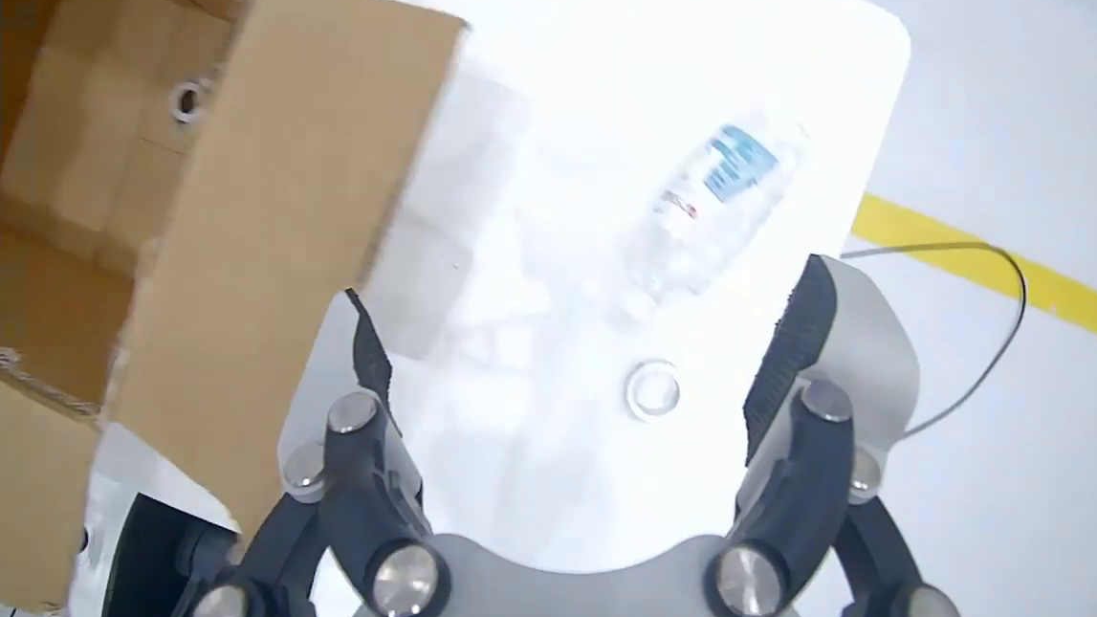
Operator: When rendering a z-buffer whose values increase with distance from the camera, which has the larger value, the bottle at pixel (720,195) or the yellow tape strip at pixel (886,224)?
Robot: the yellow tape strip
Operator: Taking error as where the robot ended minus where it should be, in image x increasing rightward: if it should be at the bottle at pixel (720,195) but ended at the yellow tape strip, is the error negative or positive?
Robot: positive
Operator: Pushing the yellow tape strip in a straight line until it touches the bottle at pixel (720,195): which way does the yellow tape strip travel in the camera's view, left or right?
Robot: left
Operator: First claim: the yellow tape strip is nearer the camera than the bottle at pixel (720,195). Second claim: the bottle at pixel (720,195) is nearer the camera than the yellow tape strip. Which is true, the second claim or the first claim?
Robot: the second claim
